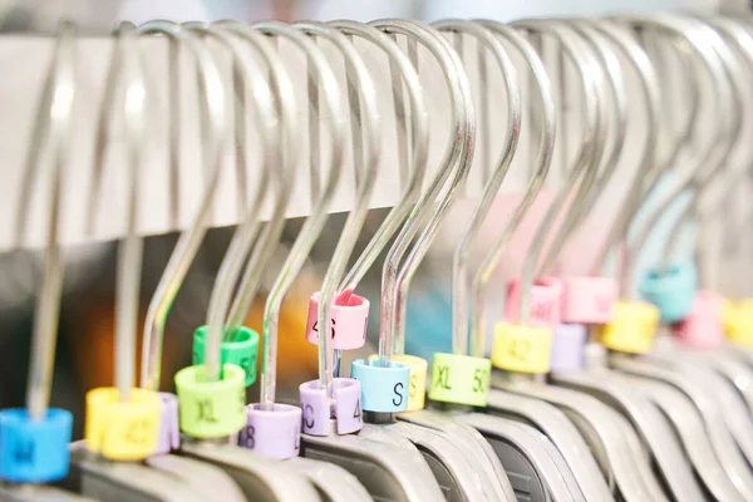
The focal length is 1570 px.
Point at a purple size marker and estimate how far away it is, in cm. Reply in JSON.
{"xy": [168, 424], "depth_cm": 29.8}
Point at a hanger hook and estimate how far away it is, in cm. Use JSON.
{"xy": [59, 147], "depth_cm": 27.0}
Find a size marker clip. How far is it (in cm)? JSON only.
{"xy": [123, 423], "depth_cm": 28.5}
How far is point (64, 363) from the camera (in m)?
0.362
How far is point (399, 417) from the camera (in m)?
0.341
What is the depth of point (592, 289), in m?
0.381
